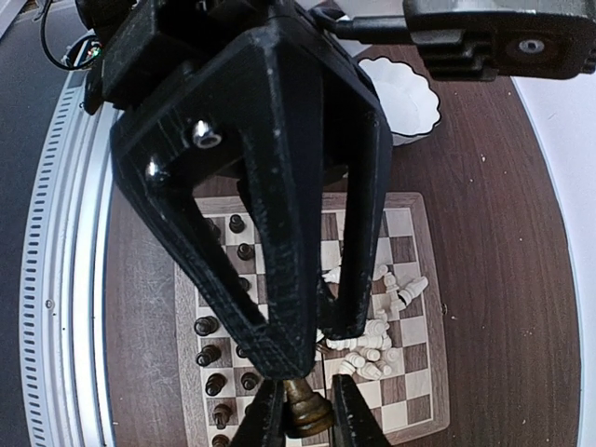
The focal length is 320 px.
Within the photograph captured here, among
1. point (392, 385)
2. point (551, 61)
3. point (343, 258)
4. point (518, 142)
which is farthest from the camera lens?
point (518, 142)

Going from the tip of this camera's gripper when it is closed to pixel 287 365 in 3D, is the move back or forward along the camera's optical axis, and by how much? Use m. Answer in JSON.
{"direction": "back", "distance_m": 0.018}

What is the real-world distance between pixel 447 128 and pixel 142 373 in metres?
0.52

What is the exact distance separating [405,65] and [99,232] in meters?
0.47

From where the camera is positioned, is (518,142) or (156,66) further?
(518,142)

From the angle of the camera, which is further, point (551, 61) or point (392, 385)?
point (392, 385)

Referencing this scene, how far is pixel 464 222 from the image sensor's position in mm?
395

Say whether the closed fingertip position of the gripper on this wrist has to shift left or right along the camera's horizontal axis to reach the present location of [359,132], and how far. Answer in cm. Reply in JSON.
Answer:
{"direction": "right", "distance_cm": 1.8}

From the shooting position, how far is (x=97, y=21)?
0.31 m

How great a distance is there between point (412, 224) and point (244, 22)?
0.32 m

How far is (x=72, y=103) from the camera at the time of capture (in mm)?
356

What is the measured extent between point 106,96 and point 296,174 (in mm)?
63

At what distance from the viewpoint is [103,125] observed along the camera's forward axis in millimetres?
355

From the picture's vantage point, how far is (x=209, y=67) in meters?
0.06

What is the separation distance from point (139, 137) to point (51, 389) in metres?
0.37

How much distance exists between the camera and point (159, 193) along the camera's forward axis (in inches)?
3.15

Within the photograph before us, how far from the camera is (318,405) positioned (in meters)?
0.08

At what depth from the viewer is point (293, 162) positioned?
6.2cm

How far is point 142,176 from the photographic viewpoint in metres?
0.08

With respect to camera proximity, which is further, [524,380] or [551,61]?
[524,380]

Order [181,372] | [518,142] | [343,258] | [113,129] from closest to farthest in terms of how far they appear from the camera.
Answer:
[113,129] → [343,258] → [181,372] → [518,142]

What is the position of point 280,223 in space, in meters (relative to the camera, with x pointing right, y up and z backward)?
(-0.005, -0.001, -0.066)

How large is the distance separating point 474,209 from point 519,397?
11.28 inches

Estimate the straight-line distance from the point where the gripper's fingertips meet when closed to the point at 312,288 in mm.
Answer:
45

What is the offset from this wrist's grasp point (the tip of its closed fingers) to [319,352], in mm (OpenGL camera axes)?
(15, -75, -203)

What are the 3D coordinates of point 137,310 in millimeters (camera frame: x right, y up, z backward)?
(-179, -97, -301)

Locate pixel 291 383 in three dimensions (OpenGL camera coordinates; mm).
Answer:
(-3, -46, -82)
